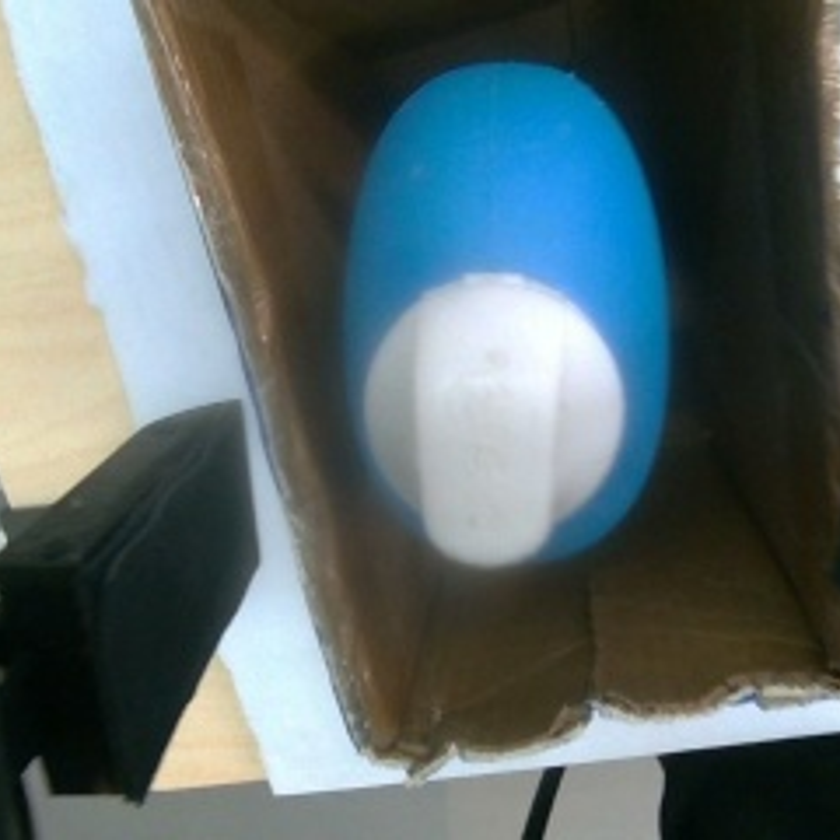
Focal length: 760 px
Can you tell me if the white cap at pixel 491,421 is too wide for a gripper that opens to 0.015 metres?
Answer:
yep
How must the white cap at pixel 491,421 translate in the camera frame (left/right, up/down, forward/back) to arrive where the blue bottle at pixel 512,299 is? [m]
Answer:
right by 0.003, then up by 0.014, then forward by 0.003
